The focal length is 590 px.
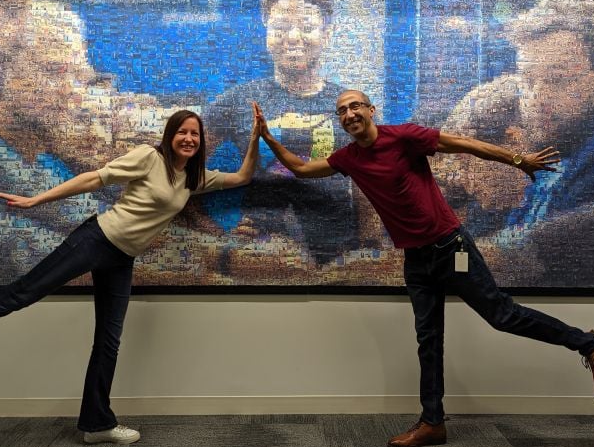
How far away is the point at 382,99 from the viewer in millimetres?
2689

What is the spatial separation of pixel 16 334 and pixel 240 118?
146cm

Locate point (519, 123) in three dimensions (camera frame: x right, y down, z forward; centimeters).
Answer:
(102, -46, 272)

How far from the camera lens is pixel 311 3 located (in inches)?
104

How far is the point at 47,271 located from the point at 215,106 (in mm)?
1019

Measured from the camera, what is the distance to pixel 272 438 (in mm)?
2520

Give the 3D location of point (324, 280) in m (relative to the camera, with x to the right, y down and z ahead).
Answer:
(0.13, 0.27, 2.76)

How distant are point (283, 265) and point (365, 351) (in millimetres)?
574

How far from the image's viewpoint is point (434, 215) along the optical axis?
2398mm

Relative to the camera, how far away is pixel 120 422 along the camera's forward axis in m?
2.66

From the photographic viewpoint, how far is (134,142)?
8.66 ft

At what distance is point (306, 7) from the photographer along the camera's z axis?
2.65 metres

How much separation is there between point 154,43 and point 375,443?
2.00 m

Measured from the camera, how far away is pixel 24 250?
2.66 metres

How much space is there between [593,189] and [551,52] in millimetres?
662

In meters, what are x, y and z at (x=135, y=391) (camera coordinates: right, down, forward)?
(-0.77, 0.80, 2.75)

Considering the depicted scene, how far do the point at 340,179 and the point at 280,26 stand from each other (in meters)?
0.75

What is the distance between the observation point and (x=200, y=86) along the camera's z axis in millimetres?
2643
